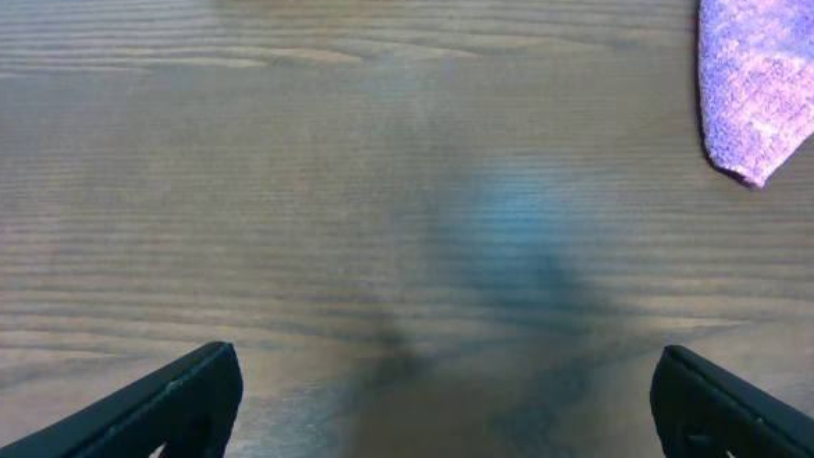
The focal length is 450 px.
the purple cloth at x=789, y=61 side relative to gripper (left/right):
right
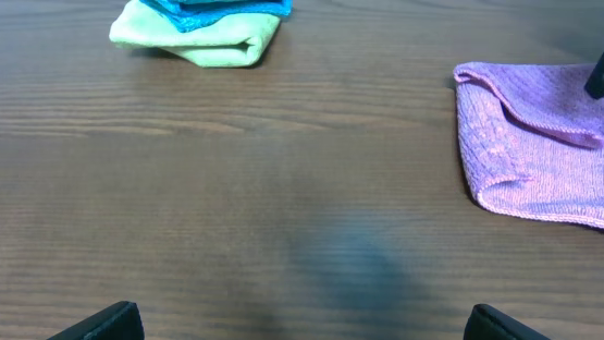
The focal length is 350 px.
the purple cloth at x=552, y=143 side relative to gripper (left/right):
right
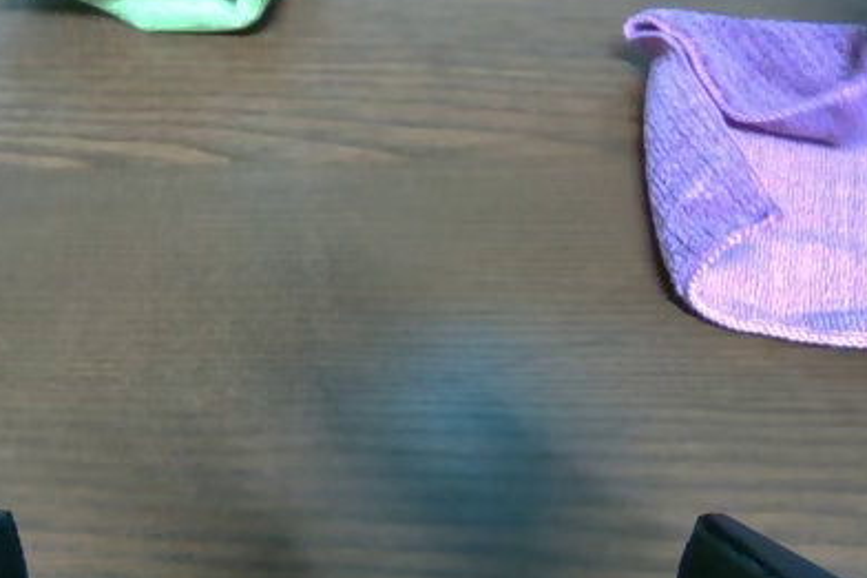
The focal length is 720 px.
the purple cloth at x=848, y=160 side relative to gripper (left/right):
right
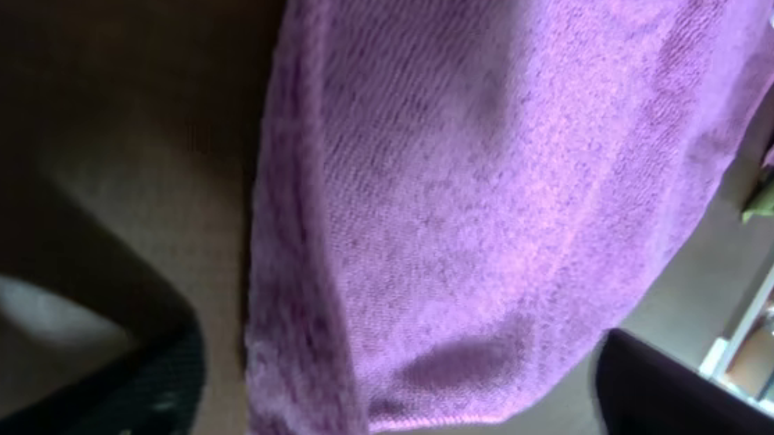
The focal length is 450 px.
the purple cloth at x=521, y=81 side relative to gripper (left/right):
right
